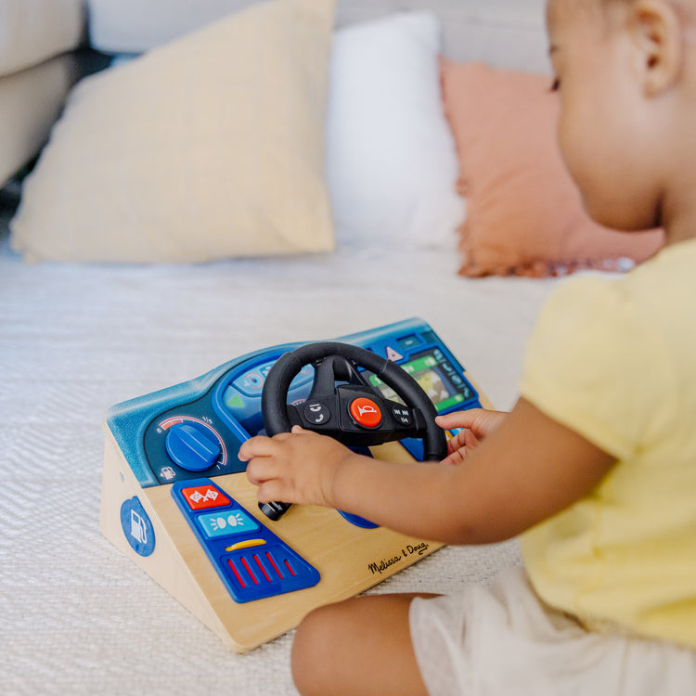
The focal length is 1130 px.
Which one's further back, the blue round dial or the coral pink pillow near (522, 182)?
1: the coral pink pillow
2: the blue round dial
1
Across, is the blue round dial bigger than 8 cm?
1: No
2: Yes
1
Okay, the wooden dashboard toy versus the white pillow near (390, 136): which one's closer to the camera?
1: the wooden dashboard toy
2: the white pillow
1
